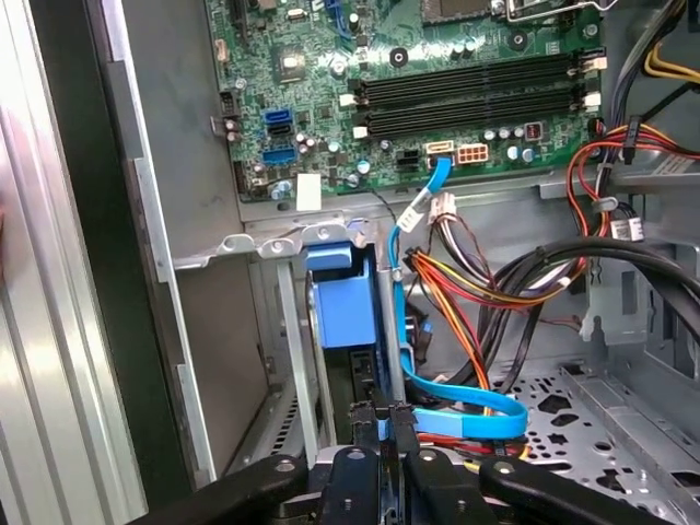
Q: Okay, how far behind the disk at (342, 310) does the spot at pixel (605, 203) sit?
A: 0.090 m
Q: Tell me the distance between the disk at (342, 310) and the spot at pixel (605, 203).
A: 0.187 m
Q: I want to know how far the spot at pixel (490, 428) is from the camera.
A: 0.169 m
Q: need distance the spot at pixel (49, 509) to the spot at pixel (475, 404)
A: 0.397 m
